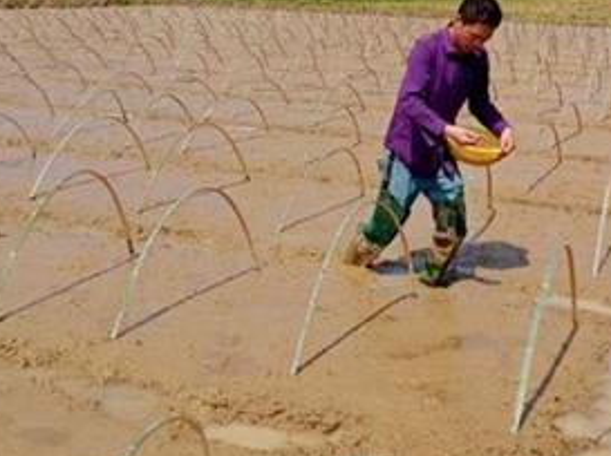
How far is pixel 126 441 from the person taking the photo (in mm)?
4038

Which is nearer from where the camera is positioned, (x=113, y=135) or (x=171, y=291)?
(x=171, y=291)

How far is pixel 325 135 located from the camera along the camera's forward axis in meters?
10.2

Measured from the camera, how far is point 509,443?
403 cm

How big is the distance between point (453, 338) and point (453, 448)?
113 centimetres

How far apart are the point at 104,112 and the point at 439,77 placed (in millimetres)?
6578

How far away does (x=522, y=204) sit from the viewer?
25.4ft

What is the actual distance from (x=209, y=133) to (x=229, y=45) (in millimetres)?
8702

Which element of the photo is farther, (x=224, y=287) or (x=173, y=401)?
(x=224, y=287)

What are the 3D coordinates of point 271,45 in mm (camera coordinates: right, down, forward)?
(-590, -3190, 18738)

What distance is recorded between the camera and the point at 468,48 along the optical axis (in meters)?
5.12

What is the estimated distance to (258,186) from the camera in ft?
26.4

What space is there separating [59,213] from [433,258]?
8.77ft

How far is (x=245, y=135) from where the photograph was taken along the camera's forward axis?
10079 mm

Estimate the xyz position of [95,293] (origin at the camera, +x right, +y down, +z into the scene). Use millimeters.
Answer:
(-1053, 325, 5569)

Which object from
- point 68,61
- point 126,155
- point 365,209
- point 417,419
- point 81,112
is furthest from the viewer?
point 68,61

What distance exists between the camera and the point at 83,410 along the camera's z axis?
169 inches

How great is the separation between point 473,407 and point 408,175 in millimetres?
1465

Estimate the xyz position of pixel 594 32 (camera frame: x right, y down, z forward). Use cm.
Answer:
(679, -459, 2467)

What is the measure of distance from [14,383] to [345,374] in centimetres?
135

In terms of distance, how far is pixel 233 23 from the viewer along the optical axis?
23.4m

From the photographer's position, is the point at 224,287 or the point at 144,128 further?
the point at 144,128

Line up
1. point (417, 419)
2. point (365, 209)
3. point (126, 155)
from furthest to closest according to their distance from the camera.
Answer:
point (126, 155)
point (365, 209)
point (417, 419)
